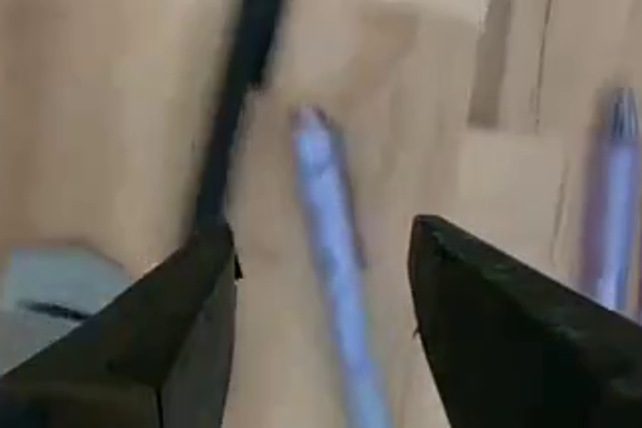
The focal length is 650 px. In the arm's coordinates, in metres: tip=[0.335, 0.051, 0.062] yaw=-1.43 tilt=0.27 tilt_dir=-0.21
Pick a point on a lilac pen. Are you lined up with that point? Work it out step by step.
Lilac pen: pixel (336, 289)
Going straight down, the gripper lands at: (274, 169)
Error right in the picture ≈ 0.017 m
Error up in the picture ≈ -0.034 m
Picture right, in the arm's axes = (cos(yaw), sin(yaw)) = (cos(-1.43), sin(-1.43)) = (0.140, -0.990)
Picture up, in the arm's axes = (-sin(yaw), cos(yaw)) = (0.990, 0.140)
Move = error right × picture right + error up × picture up = 0.017 × (0.140, -0.990) + (-0.034) × (0.990, 0.140) = (-0.031, -0.022) m
Goal = tip + move = (0.335, 0.051) + (-0.031, -0.022) = (0.304, 0.029) m
Distance to move = √((-0.031)² + (-0.022)²) = 0.038 m
Lined up (within 0.02 m)? 0.038 ≥ 0.02, so no
